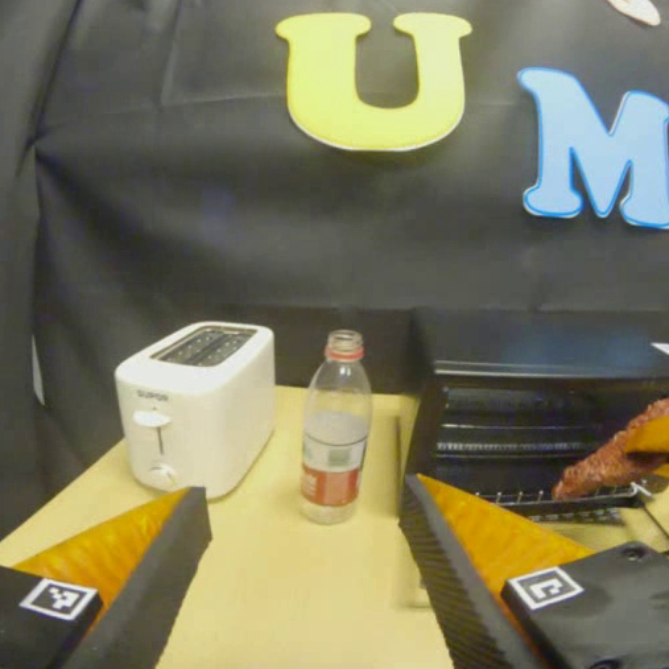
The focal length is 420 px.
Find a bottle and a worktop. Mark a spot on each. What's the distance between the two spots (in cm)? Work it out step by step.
Bottle: at (335, 428), depth ≈ 36.8 cm
Worktop: at (289, 610), depth ≈ 27.0 cm
Offset in the image plane ≈ 17.6 cm
Depth offset = 36.8 − 27.0 = 9.8 cm
Straight-line distance = √(offset in the image plane² + depth offset²) = √(17.6² + 9.8²) = 20.1 cm
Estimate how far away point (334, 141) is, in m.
0.67
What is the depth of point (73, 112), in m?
0.68
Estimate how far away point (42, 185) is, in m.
0.70
